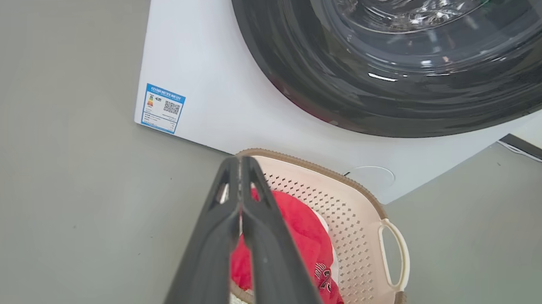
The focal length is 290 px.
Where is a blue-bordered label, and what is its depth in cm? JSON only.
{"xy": [165, 102], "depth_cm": 57.3}
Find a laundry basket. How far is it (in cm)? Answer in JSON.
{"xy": [334, 196], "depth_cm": 55.9}
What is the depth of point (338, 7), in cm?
39.0
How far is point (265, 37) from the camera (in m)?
0.391
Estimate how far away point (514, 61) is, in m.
0.363
